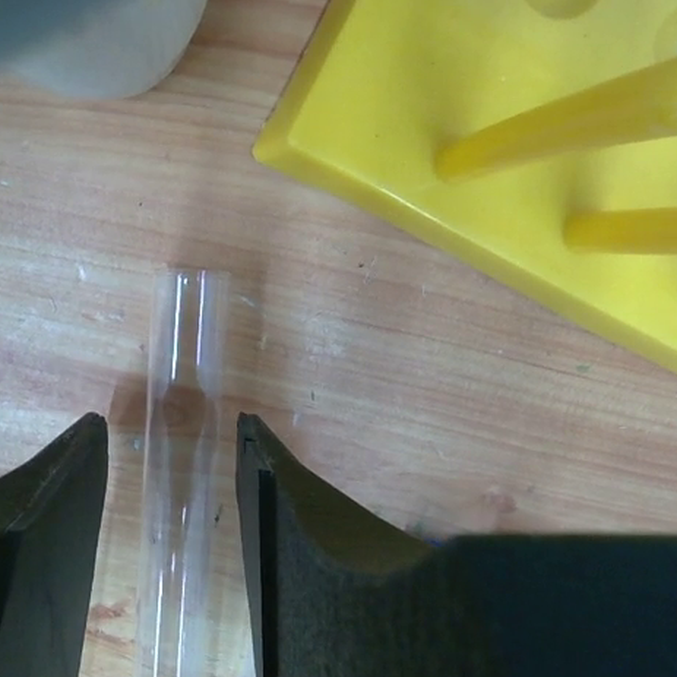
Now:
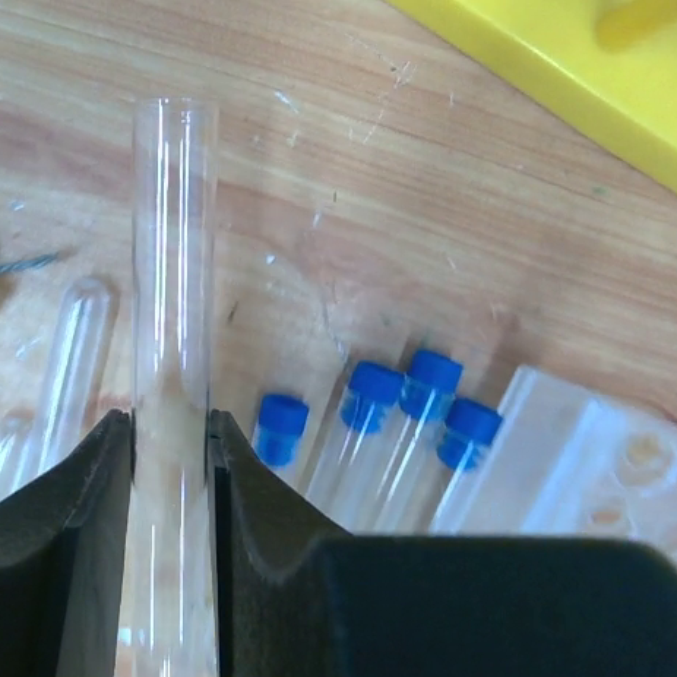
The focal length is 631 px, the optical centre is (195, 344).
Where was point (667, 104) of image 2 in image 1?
[645, 299]
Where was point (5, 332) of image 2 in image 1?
out of view
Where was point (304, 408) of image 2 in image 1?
hidden
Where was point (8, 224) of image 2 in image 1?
out of view
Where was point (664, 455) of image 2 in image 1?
hidden
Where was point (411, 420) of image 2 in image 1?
hidden
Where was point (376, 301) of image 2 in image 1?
[364, 494]
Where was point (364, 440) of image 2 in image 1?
hidden
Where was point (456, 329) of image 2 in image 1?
[449, 514]
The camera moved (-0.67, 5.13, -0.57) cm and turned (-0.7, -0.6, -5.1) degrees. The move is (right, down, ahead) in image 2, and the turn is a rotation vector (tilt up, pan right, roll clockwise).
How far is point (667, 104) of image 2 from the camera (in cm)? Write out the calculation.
Same point in image 1: (645, 299)
Lens distortion: small
Without the rotation = (645, 299) rotated by (0.7, 0.6, 5.1) degrees = (658, 332)
Shift in y = 332 − 104 = 228 px
Pixels from centre = 332 − 344 = -12 px
Depth = (focal length × move down − pixels from centre × move ahead) / shift = (631 × 5.13 − (-12) × (-0.57)) / 228 = (3237.03 − 6.84) / 228 = 3230.19 / 228 = 14.2 cm
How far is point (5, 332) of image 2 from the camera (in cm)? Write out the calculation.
Same point in image 1: out of view, so can't triangulate
Estimated depth ≈ 17.4 cm
